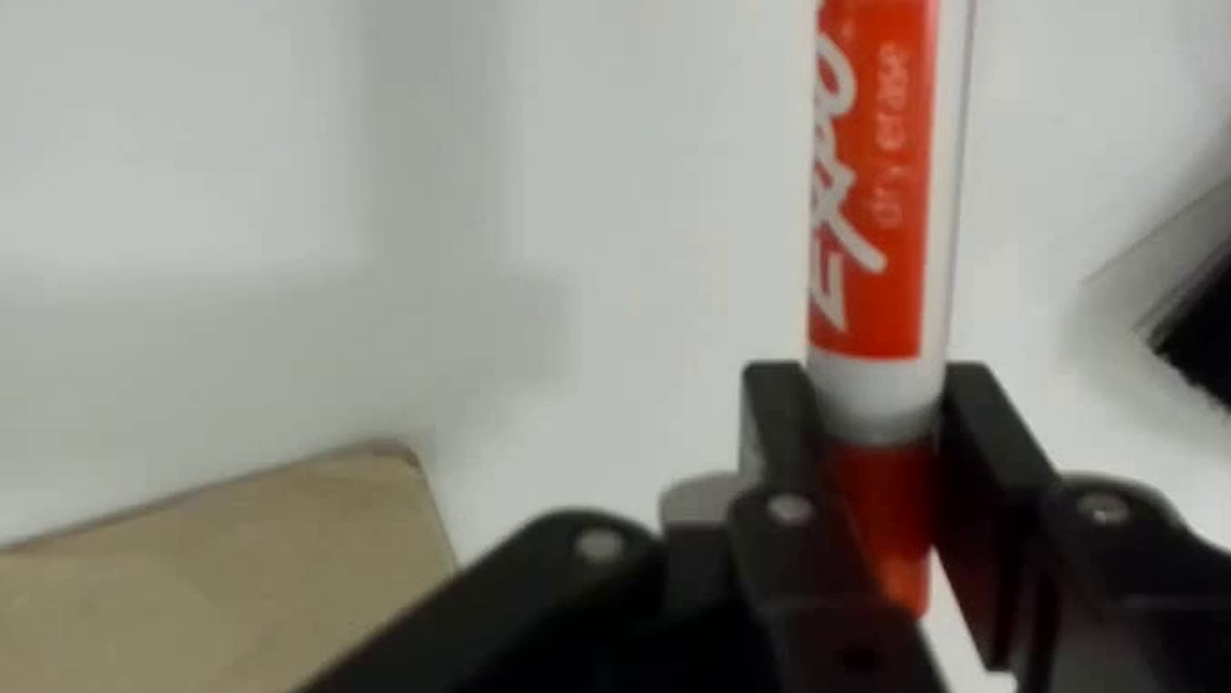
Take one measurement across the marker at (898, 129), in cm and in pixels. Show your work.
True size ≈ 1.6 cm
Opposite edges: (813, 127), (962, 131)
Apparent size = √((962 - 813)² + (131 - 127)²) = 149 px
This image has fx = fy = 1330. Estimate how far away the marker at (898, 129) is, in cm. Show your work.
Distance = focal length · true size / apparent size = 1330 · 1.6 / 149 = 14.3 cm
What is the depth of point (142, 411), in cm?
23.7
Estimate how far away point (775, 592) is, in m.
0.109
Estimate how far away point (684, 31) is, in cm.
22.0
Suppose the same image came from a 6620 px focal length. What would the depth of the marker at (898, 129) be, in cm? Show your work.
Distance = focal length · true size / apparent size = 6620 · 1.6 / 149 = 71.1 cm
